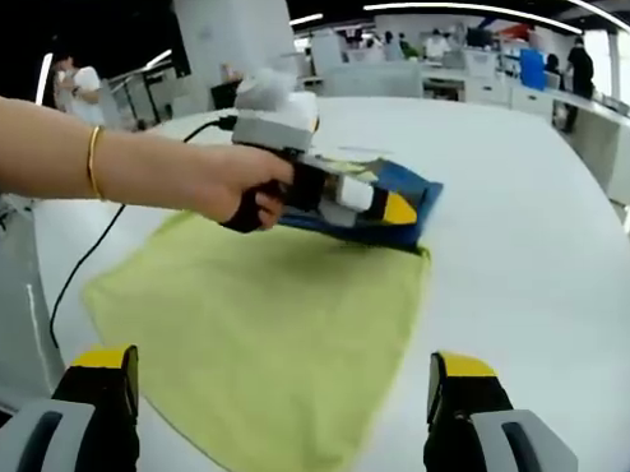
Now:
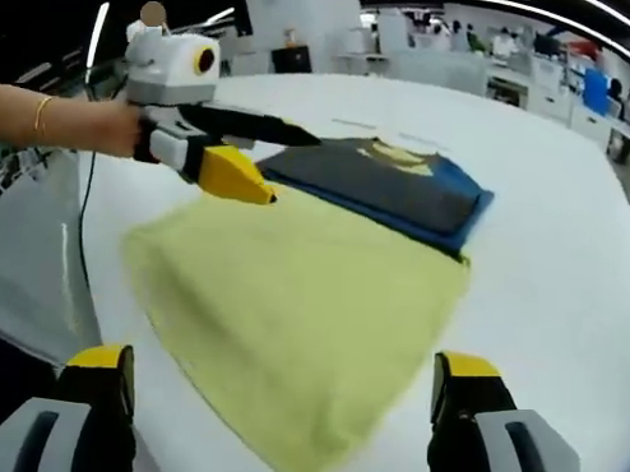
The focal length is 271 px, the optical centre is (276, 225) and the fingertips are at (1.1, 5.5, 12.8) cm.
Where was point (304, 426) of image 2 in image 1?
[291, 446]
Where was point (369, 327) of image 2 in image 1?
[336, 337]
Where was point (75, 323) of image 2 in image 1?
[48, 379]
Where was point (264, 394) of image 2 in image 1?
[243, 421]
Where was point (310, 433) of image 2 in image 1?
[299, 451]
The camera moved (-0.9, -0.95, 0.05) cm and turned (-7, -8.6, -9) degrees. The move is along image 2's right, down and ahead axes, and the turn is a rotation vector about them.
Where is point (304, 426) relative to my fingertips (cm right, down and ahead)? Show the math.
In image 1: (291, 446)
Lens distortion: too large to triangulate
Estimated depth ≈ 14.4 cm
Right of the camera ≈ 1.8 cm
Down from the camera ≈ 13.4 cm
Offset = (right, down, depth) - fingertips = (1.8, 13.4, 14.4) - (1.1, 5.5, 12.8) = (0.7, 7.9, 1.6) cm
Would closing now pinch that exact spot? no
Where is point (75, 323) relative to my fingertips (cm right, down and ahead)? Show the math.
In image 1: (48, 379)
Lens distortion: too large to triangulate
Estimated depth ≈ 23.0 cm
Right of the camera ≈ -22.8 cm
Down from the camera ≈ 11.1 cm
Offset = (right, down, depth) - fingertips = (-22.8, 11.1, 23.0) - (1.1, 5.5, 12.8) = (-23.9, 5.6, 10.2) cm
Would closing now pinch that exact spot? no
